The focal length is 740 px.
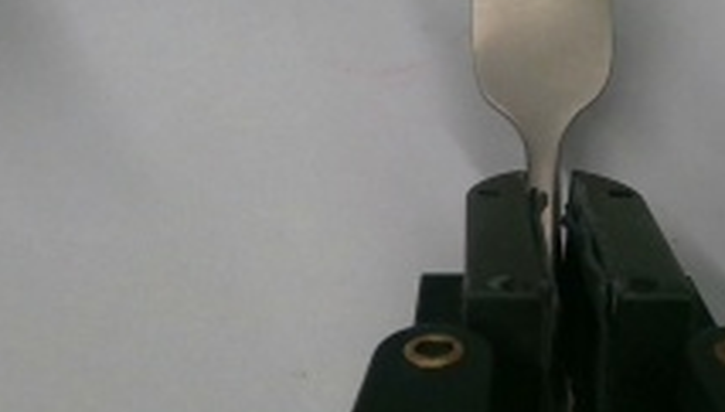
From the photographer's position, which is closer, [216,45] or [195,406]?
[195,406]

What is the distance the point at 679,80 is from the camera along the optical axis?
12.8cm

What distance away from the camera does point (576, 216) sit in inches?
3.50

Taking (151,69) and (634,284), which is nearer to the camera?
(634,284)

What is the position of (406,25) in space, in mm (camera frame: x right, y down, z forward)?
(9, -36, 147)

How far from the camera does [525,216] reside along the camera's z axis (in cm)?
8.7

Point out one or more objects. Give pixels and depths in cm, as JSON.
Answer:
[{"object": "silver metal fork", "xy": [536, 8], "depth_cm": 10.8}]

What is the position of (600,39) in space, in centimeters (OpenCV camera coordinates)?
(3.5, -2.4, 10.3)

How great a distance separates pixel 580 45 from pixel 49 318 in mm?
104

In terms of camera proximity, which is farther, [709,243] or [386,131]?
[386,131]

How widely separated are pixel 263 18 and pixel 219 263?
5.3cm

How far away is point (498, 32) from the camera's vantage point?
109 mm

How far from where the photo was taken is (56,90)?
0.162 meters

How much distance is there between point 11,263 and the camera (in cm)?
14.8

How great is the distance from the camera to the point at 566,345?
3.32 inches

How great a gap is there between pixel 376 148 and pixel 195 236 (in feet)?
0.119

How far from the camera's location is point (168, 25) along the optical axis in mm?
161
